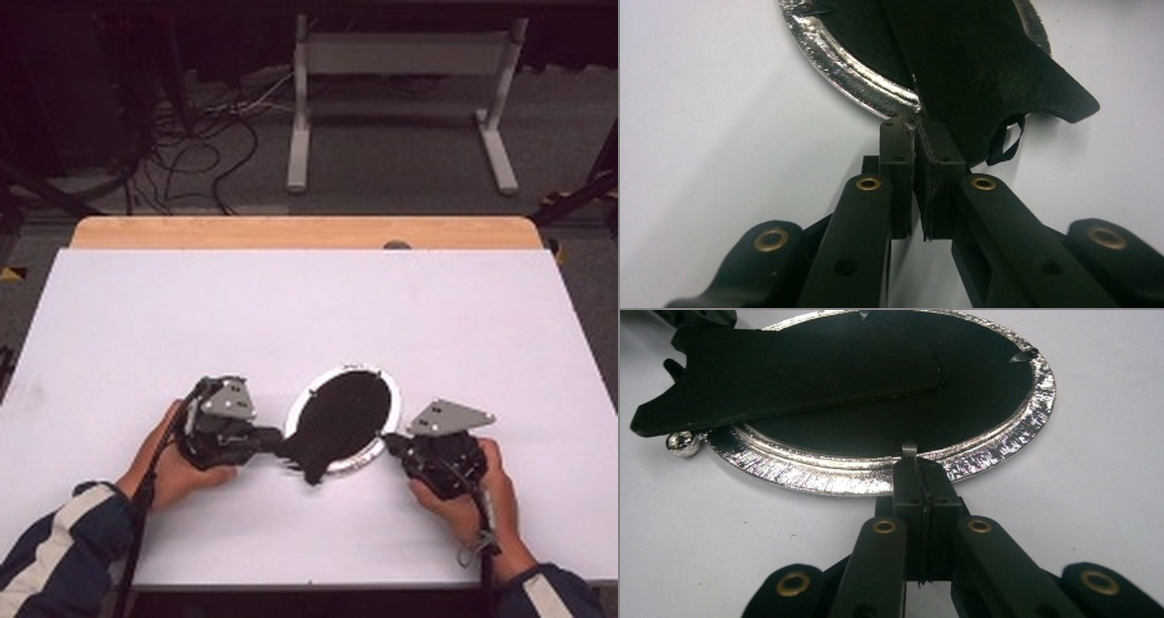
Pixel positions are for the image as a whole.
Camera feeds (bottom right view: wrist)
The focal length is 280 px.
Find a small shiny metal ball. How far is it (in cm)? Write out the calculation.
Pixel: (682, 444)
Endpoints: (666, 440), (698, 448)
Span in the image = √((698 - 666)² + (448 - 440)²) = 33 px
Physical span ≈ 1.4 cm
Distance from the camera = focal length · physical span / span in the image = 280 · 1.4 / 33 = 11.9 cm
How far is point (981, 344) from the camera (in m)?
0.153
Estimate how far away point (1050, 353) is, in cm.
16.4
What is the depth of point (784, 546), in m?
0.102
